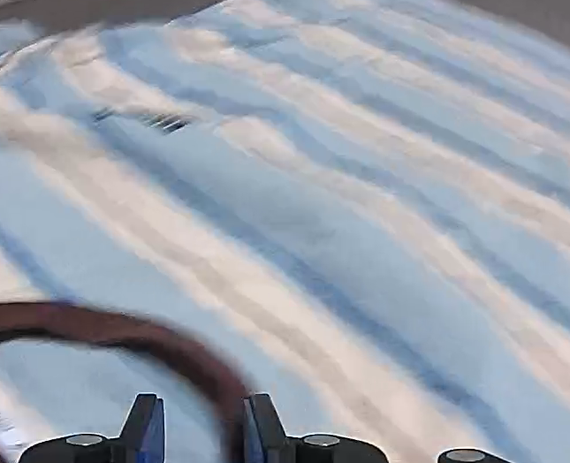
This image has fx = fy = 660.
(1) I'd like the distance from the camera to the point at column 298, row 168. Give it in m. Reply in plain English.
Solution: Close to 0.262 meters.
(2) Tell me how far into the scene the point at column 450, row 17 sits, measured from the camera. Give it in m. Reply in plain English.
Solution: Roughly 0.426 meters.
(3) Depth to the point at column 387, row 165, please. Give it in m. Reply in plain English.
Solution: Somewhere near 0.280 meters.
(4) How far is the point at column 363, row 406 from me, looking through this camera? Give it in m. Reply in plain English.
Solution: Looks like 0.190 meters.
